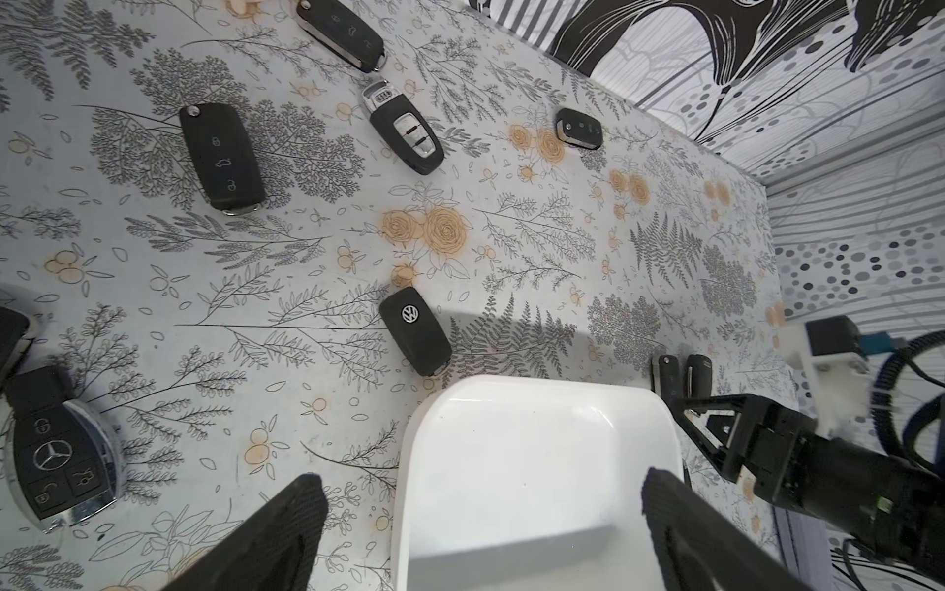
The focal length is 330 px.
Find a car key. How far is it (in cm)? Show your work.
Pixel: (398, 121)
Edge pixels: (384, 140), (419, 113)
Apparent span = √((419 − 384)² + (140 − 113)²) = 44 px
Actual span ≈ 3.9 cm
Distance from the camera = focal length × actual span ÷ apparent span = 330 × 3.9 ÷ 44 = 29.2 cm
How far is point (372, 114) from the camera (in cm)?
27.2
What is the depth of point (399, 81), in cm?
30.2
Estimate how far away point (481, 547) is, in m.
0.260
